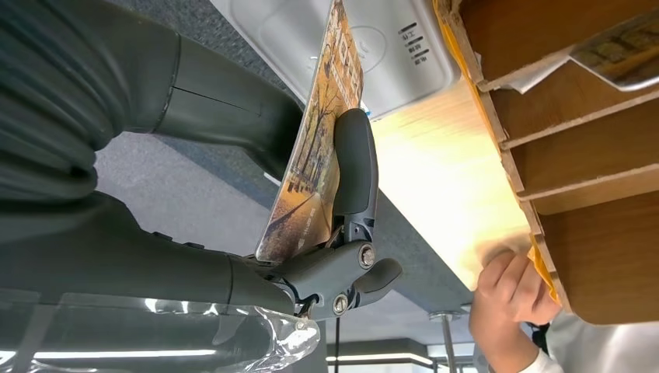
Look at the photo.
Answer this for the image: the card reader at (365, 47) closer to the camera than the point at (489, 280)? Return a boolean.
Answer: true
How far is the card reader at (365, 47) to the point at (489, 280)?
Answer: roughly 38.2 cm
